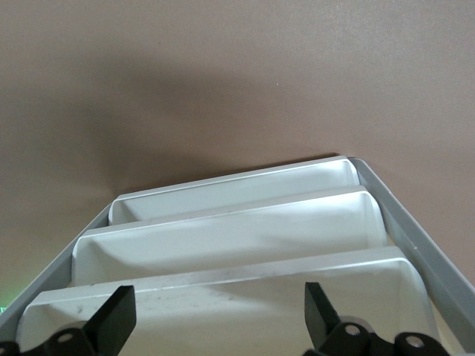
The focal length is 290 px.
Looking at this frame, how far are the fingertips from the uppermost drawer at column 223, row 303?
Answer: 1.9 cm
